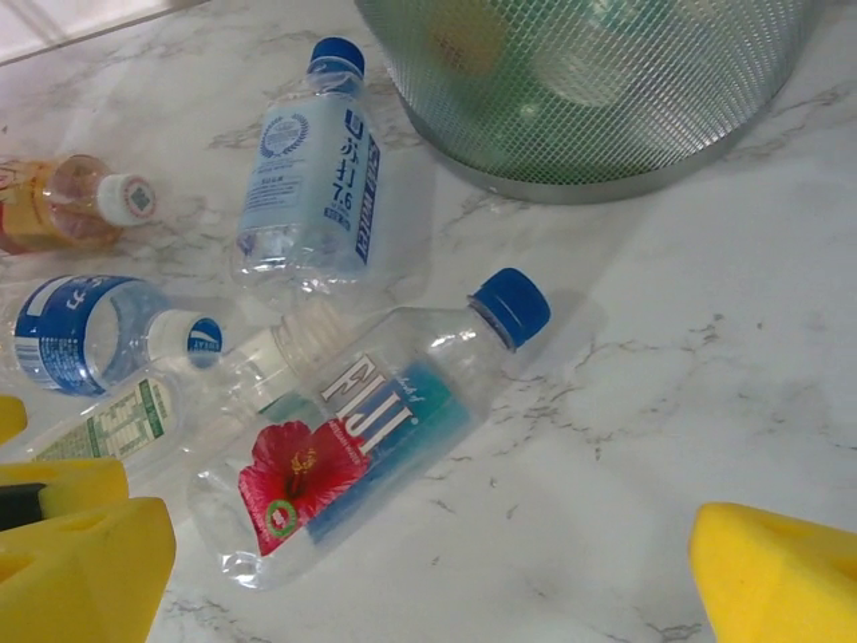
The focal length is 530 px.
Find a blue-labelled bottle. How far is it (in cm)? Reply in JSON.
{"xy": [304, 231], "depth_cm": 23.9}
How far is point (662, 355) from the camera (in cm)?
22.7
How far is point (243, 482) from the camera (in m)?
0.200
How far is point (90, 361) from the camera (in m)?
0.243
